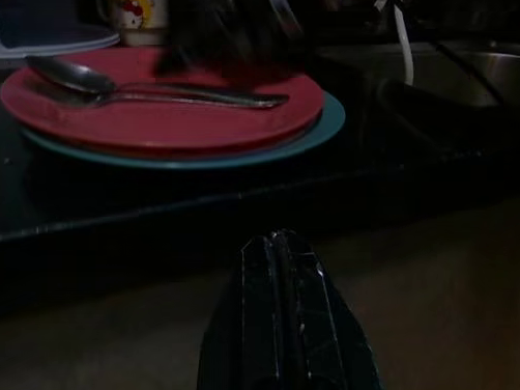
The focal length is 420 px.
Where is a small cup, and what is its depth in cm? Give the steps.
Position in the image: (134, 9)
Edge pixels: (111, 12), (168, 12)
Span in the image = 168 - 111 = 57 px
Physical span ≈ 7.6 cm
Distance = focal length · physical span / span in the image = 420 · 7.6 / 57 = 56.0 cm
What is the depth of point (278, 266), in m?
0.092
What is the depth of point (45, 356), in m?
0.246
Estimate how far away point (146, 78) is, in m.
0.329
